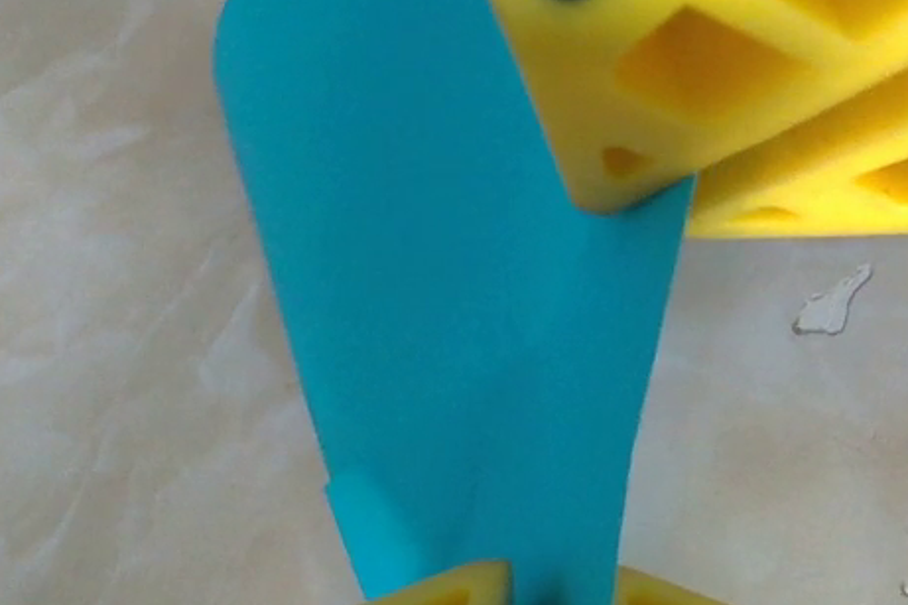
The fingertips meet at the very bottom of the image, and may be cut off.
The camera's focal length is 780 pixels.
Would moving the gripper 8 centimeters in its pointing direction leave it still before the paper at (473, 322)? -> no
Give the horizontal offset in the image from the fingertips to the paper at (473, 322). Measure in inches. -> left: 0.5
